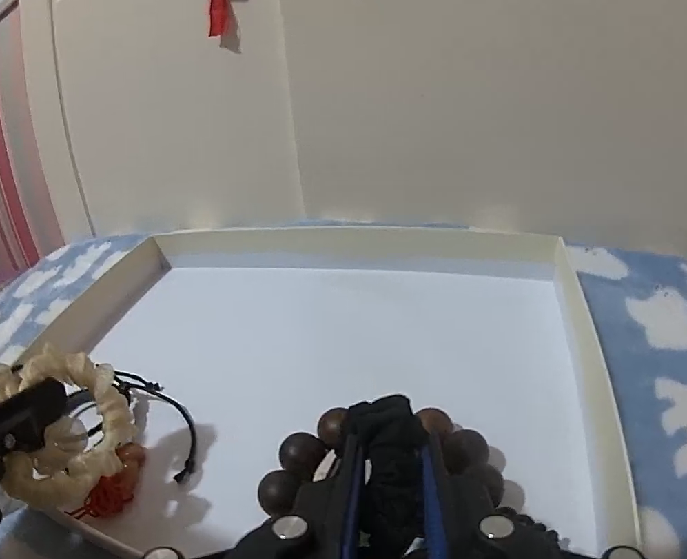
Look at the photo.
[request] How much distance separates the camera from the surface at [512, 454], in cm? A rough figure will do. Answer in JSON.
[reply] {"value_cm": 16}
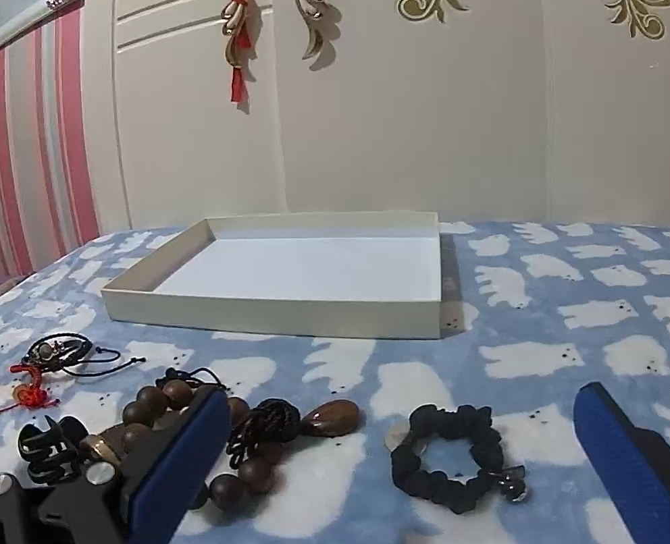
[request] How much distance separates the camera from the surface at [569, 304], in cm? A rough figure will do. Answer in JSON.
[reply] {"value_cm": 33}
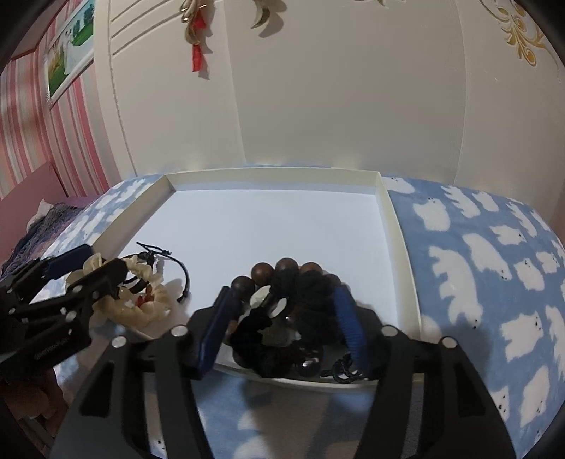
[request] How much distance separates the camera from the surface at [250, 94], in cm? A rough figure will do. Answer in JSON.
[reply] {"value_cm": 30}
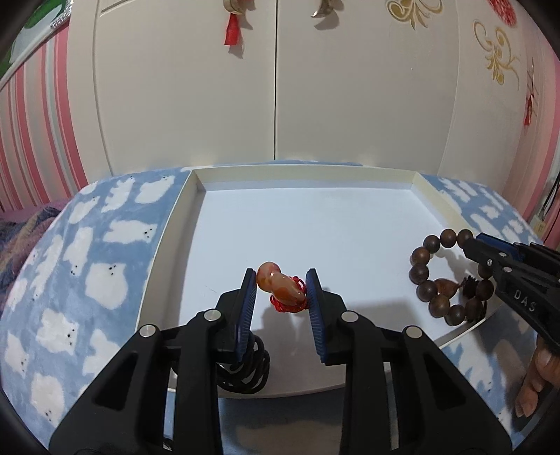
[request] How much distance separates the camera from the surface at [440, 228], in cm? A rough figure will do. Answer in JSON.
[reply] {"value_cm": 23}
